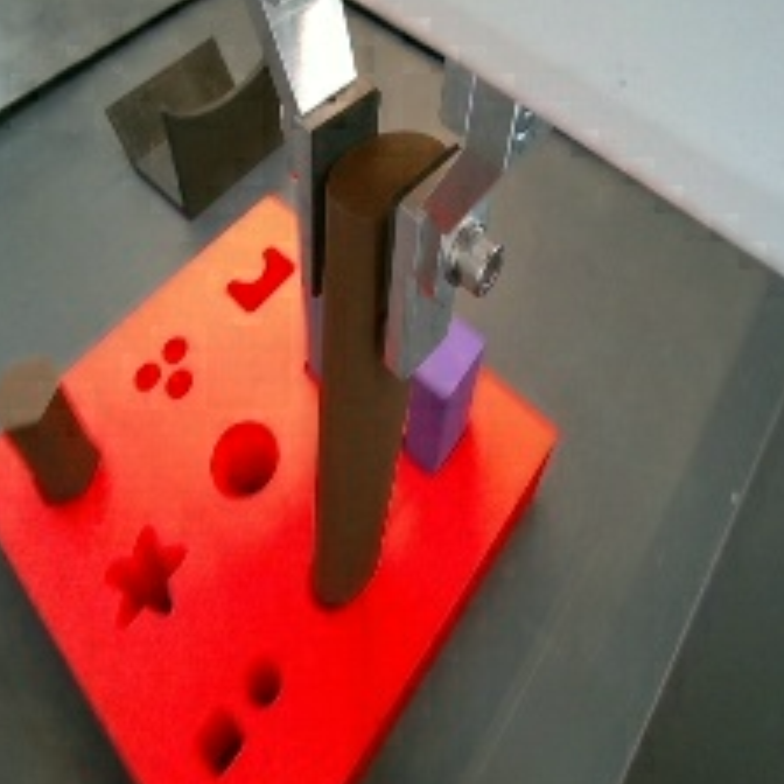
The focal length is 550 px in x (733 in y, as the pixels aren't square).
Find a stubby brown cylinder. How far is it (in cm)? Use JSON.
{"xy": [362, 404], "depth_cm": 16.0}
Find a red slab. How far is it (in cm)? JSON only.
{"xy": [246, 712], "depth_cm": 23.5}
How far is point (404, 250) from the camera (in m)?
0.11
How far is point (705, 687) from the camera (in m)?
0.26
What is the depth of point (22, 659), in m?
0.27
